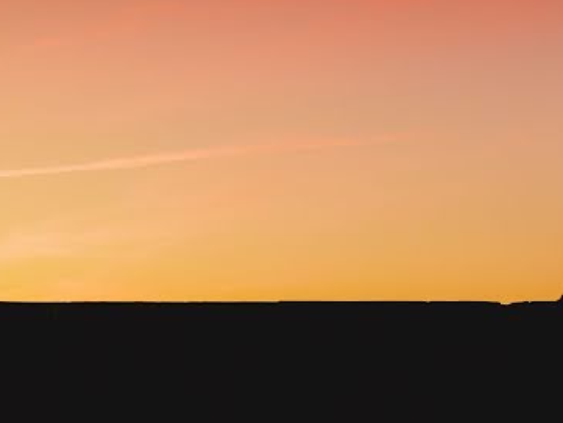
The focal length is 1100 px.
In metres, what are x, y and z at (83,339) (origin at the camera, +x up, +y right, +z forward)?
(-1.30, -1.98, 11.36)

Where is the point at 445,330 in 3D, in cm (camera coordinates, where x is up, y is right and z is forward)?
(-113, 156, 1039)

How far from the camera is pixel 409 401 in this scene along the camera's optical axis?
10.6 meters

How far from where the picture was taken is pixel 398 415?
1067 centimetres

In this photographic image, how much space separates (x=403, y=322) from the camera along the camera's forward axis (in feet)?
34.4

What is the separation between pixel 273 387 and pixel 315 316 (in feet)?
2.93

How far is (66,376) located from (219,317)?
5.84 feet

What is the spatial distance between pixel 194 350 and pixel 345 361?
154 cm

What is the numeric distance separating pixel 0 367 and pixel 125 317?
150cm

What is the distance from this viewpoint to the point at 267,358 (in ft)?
36.1

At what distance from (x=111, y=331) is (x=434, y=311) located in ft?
10.7

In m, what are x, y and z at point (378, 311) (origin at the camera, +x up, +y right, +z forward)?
(-0.96, 0.93, 10.52)

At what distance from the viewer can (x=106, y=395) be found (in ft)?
37.3

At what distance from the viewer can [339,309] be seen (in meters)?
10.6

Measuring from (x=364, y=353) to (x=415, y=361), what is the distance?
0.52 metres

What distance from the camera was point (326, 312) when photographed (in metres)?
10.7

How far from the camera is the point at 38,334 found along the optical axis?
11.4 metres

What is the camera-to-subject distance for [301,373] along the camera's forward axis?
429 inches
